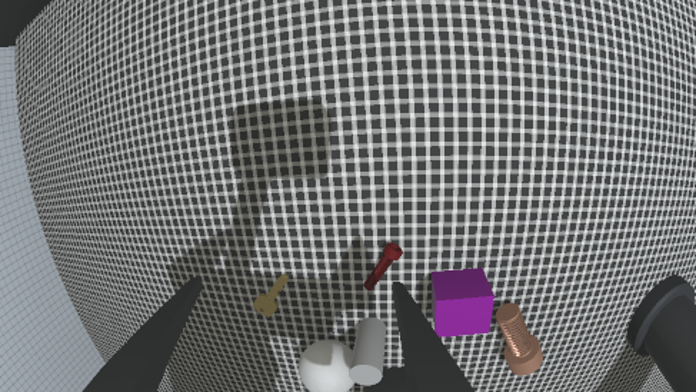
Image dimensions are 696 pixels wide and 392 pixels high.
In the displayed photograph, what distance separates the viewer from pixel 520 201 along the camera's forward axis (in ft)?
0.597

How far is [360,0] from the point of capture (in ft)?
0.530

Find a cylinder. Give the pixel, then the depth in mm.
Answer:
(368, 352), 189 mm

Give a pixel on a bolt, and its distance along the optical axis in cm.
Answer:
(383, 263), 20.0 cm

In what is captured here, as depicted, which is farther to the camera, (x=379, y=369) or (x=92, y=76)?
(x=92, y=76)

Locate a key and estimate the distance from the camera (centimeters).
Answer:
[267,299], 23.1 centimeters

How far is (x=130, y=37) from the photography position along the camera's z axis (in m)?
0.186

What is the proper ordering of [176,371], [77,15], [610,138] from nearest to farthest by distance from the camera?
[610,138] → [77,15] → [176,371]

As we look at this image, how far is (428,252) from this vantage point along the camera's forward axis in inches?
7.97

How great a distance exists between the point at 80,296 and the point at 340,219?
401 mm

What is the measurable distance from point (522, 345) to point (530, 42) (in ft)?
0.693

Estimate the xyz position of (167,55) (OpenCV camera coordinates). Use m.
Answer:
(-0.134, -0.107, 0.188)

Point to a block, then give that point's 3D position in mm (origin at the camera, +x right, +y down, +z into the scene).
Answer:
(460, 302), at (69, 64, 171)

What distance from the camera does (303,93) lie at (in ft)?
0.604

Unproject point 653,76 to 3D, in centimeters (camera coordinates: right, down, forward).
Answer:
(22.4, -9.4, 13.5)

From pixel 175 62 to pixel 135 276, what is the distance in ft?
0.710

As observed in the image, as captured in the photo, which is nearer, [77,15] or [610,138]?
[610,138]

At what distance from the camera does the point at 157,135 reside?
8.18 inches

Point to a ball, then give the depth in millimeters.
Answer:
(326, 368), 198 millimeters

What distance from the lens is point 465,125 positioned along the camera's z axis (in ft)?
0.573

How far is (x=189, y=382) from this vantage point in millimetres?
303

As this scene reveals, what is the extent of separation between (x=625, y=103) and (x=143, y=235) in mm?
406
